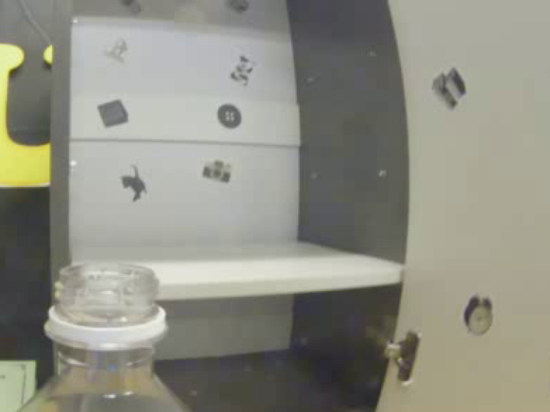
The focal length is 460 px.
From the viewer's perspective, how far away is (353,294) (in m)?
0.60

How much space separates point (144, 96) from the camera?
0.66 metres

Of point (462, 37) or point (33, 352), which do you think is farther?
point (33, 352)

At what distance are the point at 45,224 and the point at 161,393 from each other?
0.74 m

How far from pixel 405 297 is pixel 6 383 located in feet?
1.84

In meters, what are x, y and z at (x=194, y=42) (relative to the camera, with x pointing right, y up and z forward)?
(-0.114, 0.306, 0.695)

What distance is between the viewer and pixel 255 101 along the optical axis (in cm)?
73.7

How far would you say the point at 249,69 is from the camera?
0.73 metres

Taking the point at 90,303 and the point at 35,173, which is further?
the point at 35,173

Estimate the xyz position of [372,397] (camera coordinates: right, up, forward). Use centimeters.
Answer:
(14.7, -27.0, 53.3)

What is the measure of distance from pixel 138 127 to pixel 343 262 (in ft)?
1.23

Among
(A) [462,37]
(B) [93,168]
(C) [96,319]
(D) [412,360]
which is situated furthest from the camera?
(B) [93,168]

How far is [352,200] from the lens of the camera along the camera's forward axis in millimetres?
629

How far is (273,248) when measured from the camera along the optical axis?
0.66 metres

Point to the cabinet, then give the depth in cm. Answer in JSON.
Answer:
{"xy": [190, 59], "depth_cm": 69.0}

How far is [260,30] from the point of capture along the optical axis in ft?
2.46

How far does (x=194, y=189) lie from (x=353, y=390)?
41.4 centimetres

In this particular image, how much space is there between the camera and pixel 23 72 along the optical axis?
74.7 cm
